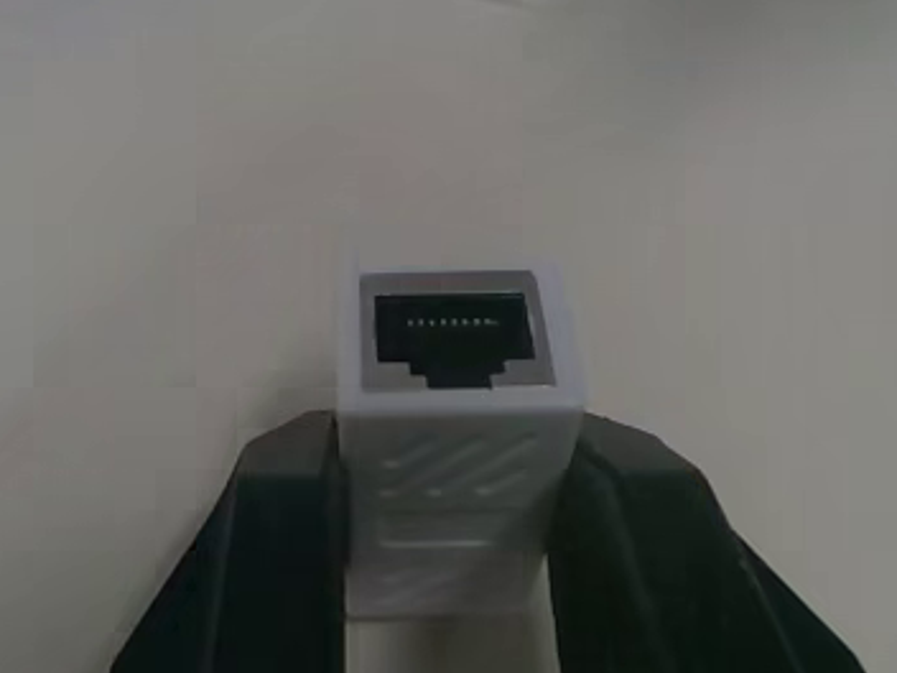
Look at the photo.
From where the picture was taken, the white coupler is about 82mm away.
The width of the white coupler is 20mm.
